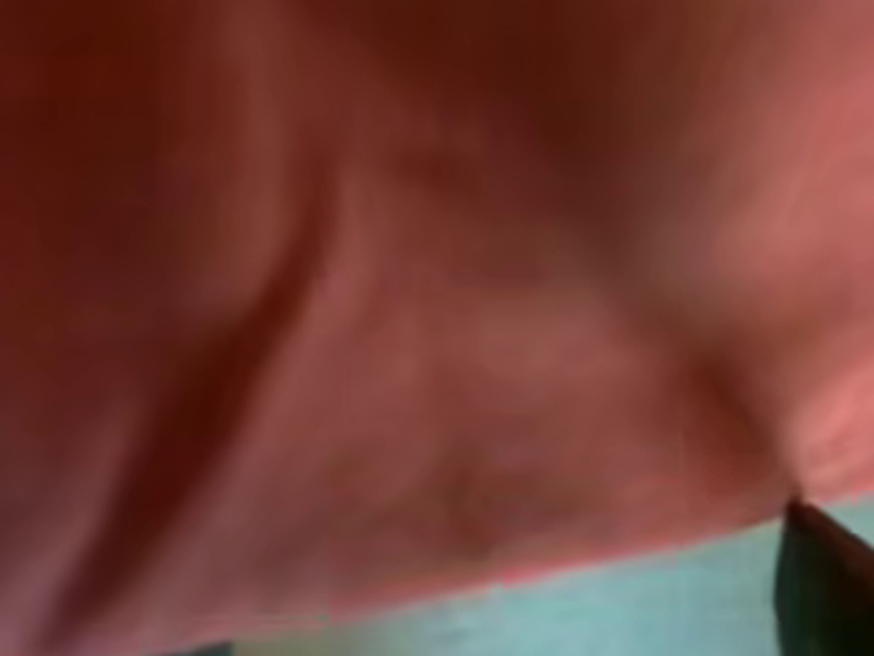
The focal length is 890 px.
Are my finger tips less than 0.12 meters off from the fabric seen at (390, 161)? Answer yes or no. Yes.
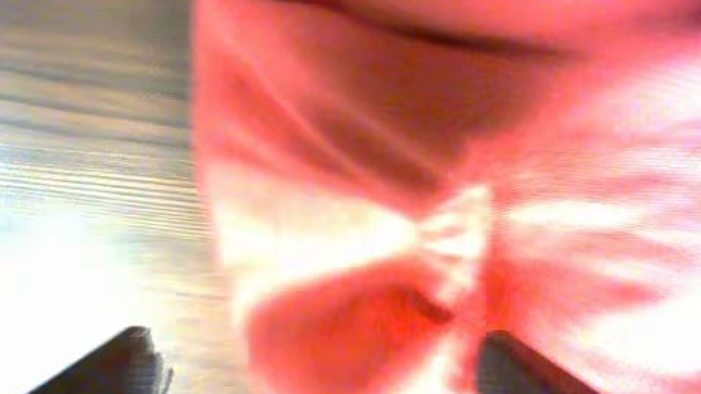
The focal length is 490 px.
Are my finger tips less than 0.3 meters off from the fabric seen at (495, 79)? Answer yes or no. Yes.
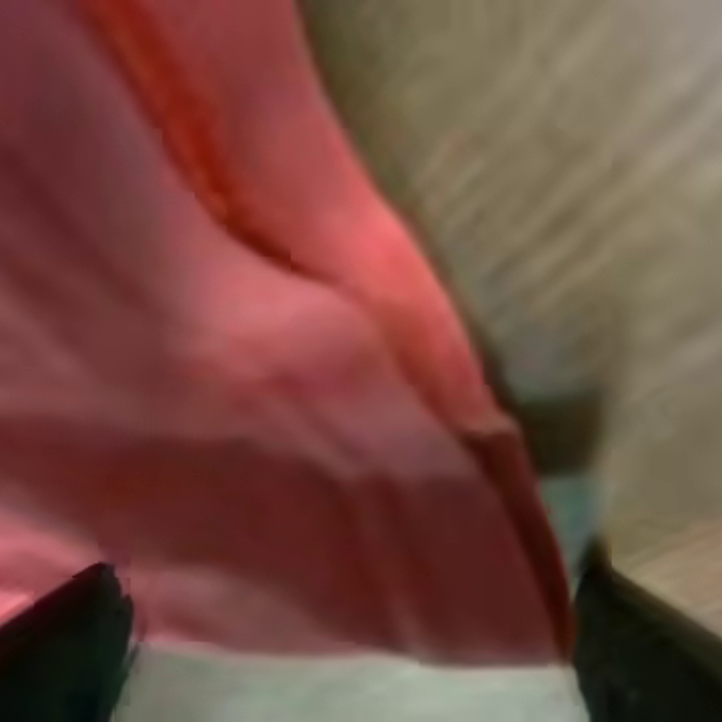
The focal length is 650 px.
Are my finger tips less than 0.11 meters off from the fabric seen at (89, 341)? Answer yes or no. Yes.
